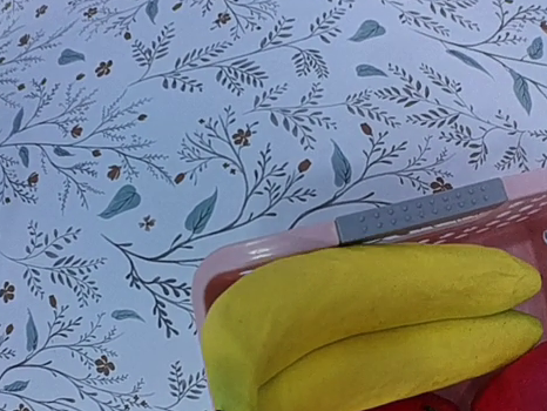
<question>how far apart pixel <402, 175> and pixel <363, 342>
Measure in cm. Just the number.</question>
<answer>13.5</answer>
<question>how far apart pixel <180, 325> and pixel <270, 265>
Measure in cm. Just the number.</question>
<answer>12.9</answer>
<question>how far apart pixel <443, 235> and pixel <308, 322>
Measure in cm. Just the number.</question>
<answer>10.2</answer>
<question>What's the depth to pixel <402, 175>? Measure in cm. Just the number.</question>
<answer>25.4</answer>
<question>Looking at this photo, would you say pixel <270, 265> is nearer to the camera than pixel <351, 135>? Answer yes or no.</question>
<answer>Yes</answer>
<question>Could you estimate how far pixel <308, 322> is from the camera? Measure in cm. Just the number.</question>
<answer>13.2</answer>
